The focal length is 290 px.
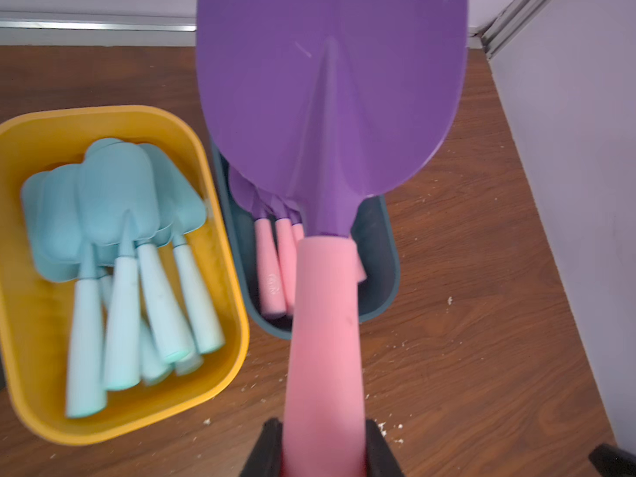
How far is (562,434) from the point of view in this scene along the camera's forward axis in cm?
41.1

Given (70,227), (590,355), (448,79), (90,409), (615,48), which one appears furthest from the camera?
(590,355)

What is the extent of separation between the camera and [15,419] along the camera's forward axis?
23.3 centimetres

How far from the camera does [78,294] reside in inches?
8.90

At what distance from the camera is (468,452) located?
35.8 cm

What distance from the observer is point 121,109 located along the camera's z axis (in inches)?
9.97

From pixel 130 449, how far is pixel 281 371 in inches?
5.82

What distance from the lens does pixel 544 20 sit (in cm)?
50.5

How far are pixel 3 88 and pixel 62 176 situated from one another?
141mm

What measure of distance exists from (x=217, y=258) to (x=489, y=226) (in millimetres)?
391

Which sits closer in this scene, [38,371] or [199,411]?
[38,371]

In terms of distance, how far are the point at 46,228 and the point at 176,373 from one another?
0.152 metres

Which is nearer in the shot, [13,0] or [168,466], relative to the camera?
[168,466]

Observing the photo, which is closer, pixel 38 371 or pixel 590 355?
pixel 38 371

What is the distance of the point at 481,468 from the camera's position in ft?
1.179

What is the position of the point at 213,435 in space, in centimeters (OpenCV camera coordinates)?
(-10.3, 18.1, 27.5)

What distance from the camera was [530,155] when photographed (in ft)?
1.780

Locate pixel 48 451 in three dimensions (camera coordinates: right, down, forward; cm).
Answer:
(-22.8, 16.7, 23.4)

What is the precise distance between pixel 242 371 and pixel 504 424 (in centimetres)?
36.1

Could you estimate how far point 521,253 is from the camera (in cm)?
45.6

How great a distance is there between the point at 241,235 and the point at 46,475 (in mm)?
248

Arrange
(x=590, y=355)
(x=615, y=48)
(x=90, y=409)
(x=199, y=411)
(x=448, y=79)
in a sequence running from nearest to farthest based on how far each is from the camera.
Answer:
(x=448, y=79), (x=90, y=409), (x=199, y=411), (x=615, y=48), (x=590, y=355)

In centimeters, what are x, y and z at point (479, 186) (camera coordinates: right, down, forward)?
(24.6, -7.2, 45.1)
